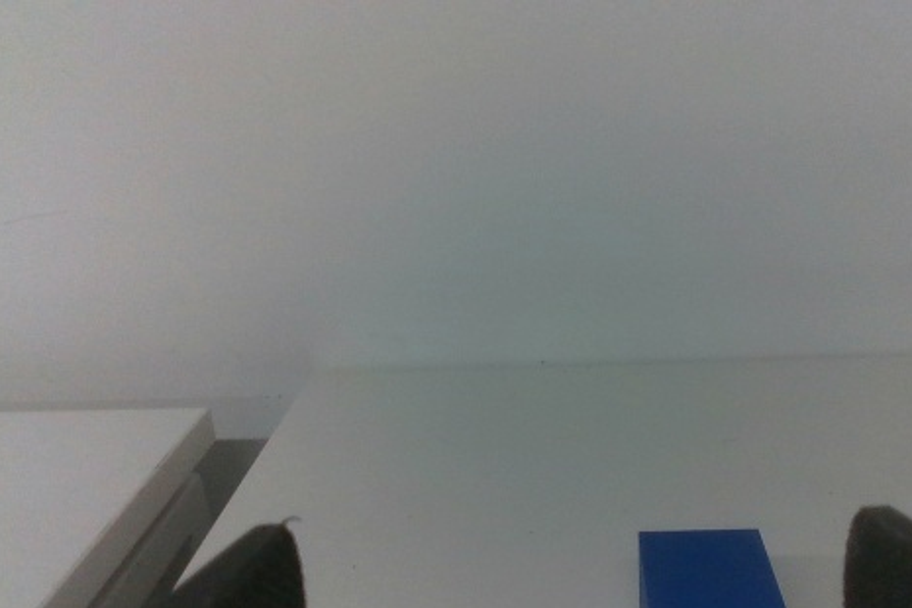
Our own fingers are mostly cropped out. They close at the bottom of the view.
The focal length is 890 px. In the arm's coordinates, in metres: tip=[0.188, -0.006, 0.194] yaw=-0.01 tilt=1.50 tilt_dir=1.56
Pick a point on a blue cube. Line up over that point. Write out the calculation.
Blue cube: at (712, 605)
Going straight down, the gripper lands: below the image
Gap right in the image: about 0.055 m
Gap up in the image: about 0.155 m
Image right, in the arm's axes = (cos(yaw), sin(yaw)) = (cos(-0.01), sin(-0.01)) = (1.000, -0.010)
Image up, in the arm's axes = (-sin(yaw), cos(yaw)) = (0.010, 1.000)
Move = gap right * image right + gap up * image up = 0.055 * (1.000, -0.010) + 0.155 * (0.010, 1.000) = (0.057, 0.154) m
Goal = tip + move = (0.188, -0.006) + (0.057, 0.154) = (0.245, 0.148) m
Distance to move = sqrt(0.057^2 + 0.154^2) = 0.164 m
Lined up before moving (within 0.02 m)? 0.164 >= 0.02, so no
